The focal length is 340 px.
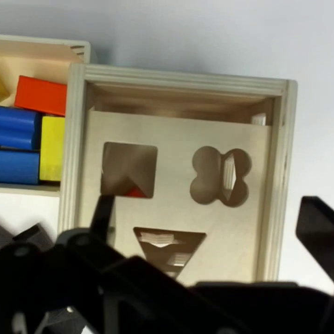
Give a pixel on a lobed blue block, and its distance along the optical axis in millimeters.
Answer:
[13,127], 299 millimeters

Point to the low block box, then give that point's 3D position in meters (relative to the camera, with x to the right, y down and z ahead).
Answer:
[9, 37], at (-0.131, -0.107, 0.273)

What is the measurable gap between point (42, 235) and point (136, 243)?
6.84 inches

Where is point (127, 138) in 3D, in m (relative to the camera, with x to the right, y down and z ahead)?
(-0.022, -0.016, 0.191)

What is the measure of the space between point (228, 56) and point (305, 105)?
0.09 meters

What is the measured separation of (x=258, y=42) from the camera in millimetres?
355

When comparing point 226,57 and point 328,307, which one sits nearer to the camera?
point 328,307

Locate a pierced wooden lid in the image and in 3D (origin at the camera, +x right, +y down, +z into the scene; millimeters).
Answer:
(173, 185), at (3, 11, 195)

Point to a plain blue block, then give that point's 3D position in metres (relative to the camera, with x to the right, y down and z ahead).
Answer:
(6, 166), at (-0.148, -0.001, 0.303)

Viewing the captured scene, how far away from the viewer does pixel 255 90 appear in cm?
19.3

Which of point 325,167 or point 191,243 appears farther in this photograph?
point 325,167

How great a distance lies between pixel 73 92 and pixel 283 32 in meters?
0.26

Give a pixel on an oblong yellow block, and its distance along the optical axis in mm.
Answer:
(53, 148), 302 mm

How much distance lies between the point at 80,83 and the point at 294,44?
262mm

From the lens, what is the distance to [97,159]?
189mm

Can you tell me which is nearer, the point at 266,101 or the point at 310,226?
the point at 310,226

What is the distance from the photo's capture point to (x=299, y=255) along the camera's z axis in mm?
377

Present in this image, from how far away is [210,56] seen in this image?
35.1cm

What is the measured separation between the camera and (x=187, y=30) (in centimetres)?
34.7

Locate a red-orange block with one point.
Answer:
(40, 96)

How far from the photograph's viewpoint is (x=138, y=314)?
83mm

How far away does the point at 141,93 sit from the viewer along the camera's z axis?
20.1cm

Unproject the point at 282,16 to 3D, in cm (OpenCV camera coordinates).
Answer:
(11.6, -15.2, 35.6)
